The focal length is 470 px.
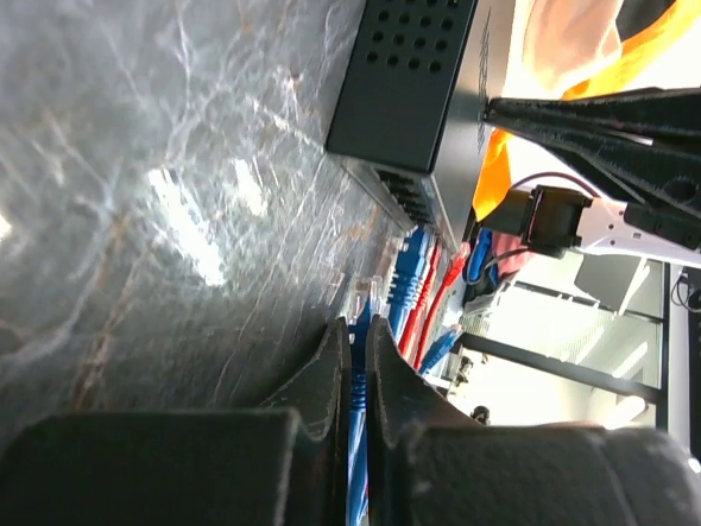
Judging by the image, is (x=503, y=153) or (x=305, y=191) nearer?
(x=305, y=191)

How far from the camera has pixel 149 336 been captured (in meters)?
0.067

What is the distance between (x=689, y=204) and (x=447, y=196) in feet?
0.277

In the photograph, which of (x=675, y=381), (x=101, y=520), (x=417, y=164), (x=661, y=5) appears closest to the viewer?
(x=101, y=520)

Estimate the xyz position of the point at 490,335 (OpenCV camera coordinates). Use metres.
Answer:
(1.404, 0.729, 4.621)

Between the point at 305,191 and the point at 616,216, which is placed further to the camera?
the point at 616,216

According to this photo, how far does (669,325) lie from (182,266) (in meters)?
4.770

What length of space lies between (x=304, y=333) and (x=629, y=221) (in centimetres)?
17.1

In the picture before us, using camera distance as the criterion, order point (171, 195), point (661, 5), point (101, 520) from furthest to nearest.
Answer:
point (661, 5)
point (171, 195)
point (101, 520)

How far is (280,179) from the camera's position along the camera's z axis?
0.093m

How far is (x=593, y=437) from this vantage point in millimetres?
32

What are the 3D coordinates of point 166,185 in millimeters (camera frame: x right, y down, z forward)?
(-24, -10, 63)

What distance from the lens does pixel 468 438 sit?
0.032m

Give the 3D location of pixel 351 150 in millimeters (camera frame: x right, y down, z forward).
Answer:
(0, -25, 105)

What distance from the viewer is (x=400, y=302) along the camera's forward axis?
181 millimetres

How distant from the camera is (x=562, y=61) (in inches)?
11.01

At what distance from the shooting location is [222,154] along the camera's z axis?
72mm

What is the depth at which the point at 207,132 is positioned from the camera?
2.66 inches

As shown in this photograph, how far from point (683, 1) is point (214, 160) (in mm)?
549

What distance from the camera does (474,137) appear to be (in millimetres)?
175

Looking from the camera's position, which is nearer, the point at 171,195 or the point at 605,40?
the point at 171,195

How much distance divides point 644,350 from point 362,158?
4.717 m
